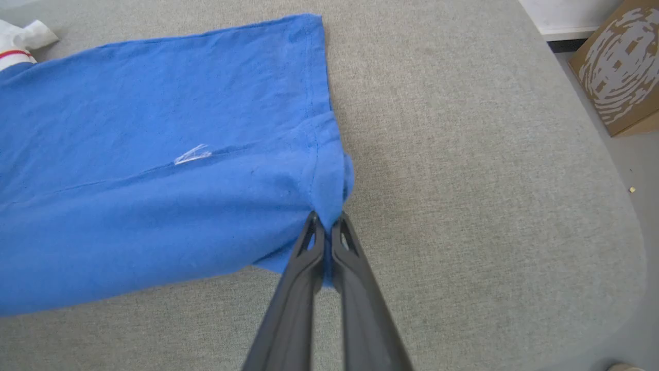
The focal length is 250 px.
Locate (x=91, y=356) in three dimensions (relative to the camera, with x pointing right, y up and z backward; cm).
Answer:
(-17.0, -12.4, -17.2)

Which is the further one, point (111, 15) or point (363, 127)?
point (111, 15)

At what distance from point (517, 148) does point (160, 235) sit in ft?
0.865

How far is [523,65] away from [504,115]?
2.58 inches

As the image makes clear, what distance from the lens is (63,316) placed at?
0.175 m

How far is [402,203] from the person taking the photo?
0.181m

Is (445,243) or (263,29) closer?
(445,243)

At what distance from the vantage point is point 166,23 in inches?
9.98

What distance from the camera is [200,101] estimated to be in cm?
21.0

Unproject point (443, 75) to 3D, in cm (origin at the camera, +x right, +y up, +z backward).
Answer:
(9.8, 9.3, -21.5)

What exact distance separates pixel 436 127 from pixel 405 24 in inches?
4.53

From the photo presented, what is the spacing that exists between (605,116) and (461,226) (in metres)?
0.721

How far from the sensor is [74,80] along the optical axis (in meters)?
0.226

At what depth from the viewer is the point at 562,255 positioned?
170 mm

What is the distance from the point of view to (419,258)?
0.567 feet

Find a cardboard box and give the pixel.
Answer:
(618,71)

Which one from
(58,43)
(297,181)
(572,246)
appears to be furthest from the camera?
(58,43)

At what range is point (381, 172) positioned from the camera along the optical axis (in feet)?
0.614
